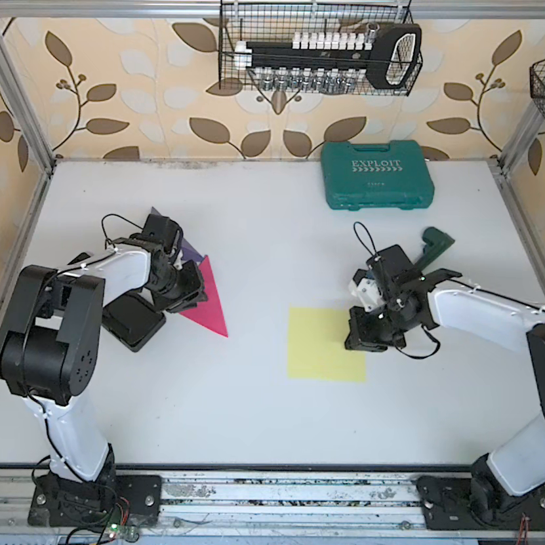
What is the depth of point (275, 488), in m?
0.761
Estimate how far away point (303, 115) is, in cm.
115.8
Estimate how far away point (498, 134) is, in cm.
119.6
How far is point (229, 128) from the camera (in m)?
1.200
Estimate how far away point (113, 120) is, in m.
1.174
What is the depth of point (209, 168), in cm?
122.4
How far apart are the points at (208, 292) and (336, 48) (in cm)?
53.1
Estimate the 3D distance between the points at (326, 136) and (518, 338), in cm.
77.2
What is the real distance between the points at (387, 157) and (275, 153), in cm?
28.0
